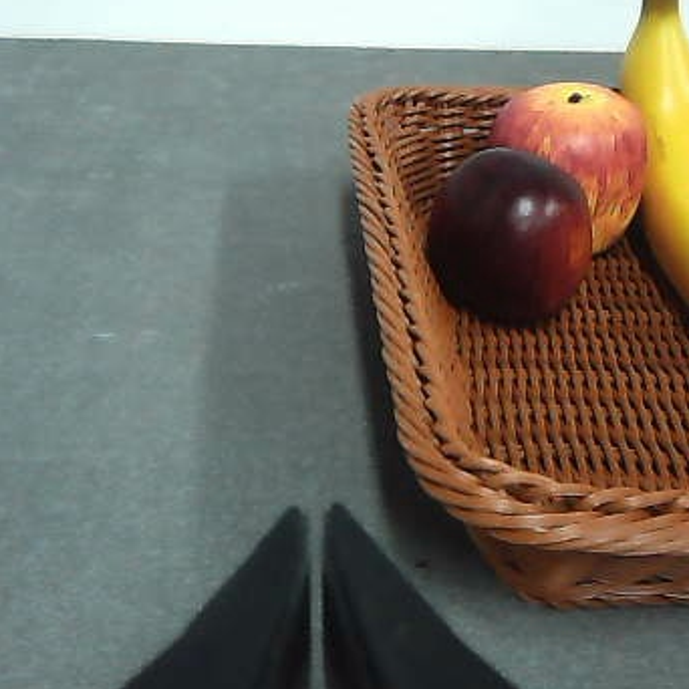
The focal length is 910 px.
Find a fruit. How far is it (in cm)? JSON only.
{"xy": [577, 125], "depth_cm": 37.2}
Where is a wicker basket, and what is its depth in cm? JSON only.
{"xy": [617, 464], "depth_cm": 29.6}
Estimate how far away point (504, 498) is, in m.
0.21
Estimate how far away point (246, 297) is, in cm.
39.0
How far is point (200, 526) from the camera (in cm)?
27.8
